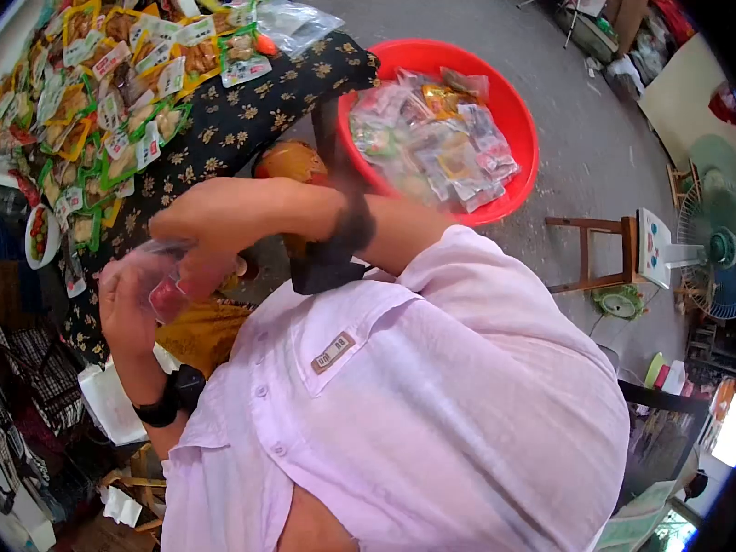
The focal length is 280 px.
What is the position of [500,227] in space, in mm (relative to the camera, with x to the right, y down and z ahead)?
(474, -170, 914)

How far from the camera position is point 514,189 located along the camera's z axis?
77.5 cm

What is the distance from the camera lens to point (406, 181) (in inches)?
29.70

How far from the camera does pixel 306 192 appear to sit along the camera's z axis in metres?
0.202

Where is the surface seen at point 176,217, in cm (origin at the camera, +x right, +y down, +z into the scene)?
(-14.7, -4.6, 17.8)

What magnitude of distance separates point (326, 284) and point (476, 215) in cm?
64.7

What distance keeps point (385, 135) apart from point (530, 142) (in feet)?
1.580

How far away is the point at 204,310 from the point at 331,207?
0.354 meters

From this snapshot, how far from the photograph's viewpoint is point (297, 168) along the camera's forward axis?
392mm

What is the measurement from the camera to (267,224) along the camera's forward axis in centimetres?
19.3

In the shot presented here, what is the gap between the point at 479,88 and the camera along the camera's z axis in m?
0.757

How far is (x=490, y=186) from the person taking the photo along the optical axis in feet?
2.521

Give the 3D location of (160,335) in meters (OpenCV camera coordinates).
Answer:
(-0.357, 0.105, 0.384)

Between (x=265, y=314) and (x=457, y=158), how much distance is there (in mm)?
707

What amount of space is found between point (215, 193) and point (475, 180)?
2.495 ft

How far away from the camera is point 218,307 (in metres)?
0.449

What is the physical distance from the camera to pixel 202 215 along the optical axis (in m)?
0.179

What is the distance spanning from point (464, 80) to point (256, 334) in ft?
3.285
